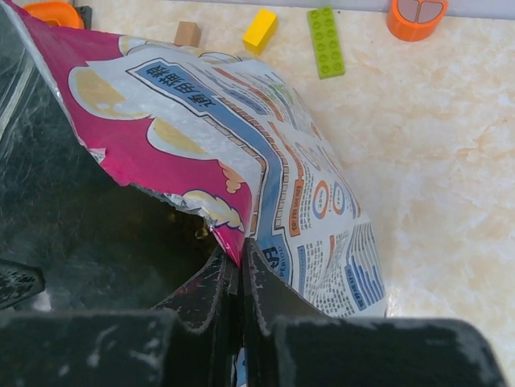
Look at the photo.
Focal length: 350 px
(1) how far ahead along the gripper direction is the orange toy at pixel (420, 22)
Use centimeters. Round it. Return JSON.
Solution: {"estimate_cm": 35}
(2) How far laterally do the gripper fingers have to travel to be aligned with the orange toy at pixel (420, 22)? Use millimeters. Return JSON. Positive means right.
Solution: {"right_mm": 213}
